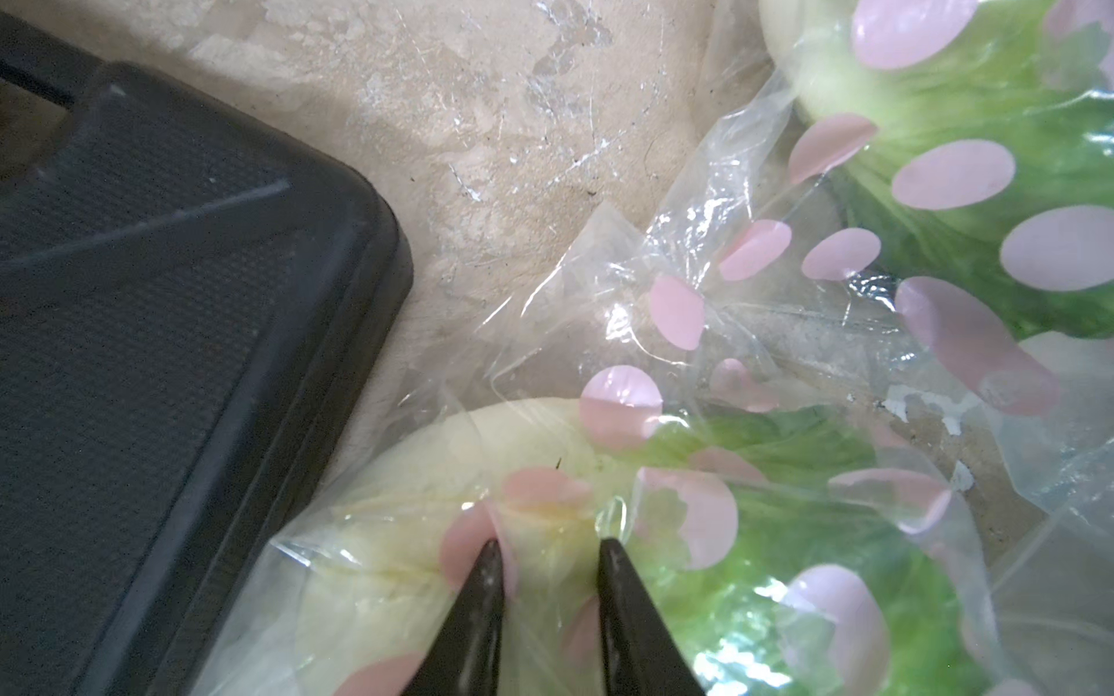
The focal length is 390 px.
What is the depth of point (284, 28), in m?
0.16
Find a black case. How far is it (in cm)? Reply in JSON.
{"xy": [206, 276], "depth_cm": 8.8}
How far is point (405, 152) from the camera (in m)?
0.16
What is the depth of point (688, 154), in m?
0.18
